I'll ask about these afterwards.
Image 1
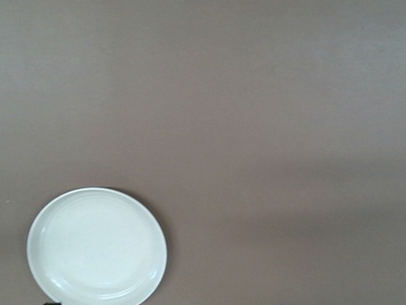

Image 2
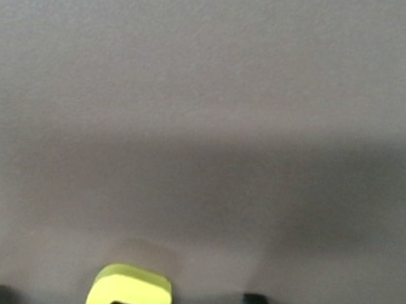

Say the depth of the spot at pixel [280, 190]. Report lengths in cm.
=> around 14.3 centimetres
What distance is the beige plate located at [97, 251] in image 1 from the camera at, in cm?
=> around 53.8 centimetres
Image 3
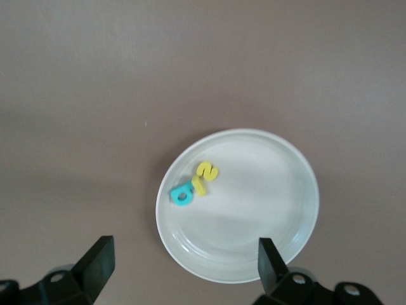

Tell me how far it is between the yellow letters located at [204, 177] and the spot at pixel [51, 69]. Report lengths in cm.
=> around 21.1 centimetres
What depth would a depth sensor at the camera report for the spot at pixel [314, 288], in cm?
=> around 10.0 centimetres
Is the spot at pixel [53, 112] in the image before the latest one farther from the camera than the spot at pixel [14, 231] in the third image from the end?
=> no
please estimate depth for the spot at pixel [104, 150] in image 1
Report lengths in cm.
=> around 52.1 centimetres
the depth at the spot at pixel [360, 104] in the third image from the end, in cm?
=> around 53.2 centimetres
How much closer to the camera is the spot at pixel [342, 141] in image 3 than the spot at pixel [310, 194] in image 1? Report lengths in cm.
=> 23.1 centimetres
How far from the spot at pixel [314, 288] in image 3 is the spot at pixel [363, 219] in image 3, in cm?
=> around 30.3 centimetres
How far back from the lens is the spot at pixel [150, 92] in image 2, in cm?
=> around 13.5 centimetres
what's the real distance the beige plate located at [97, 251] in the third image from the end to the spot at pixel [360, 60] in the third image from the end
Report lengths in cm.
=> around 46.8 centimetres
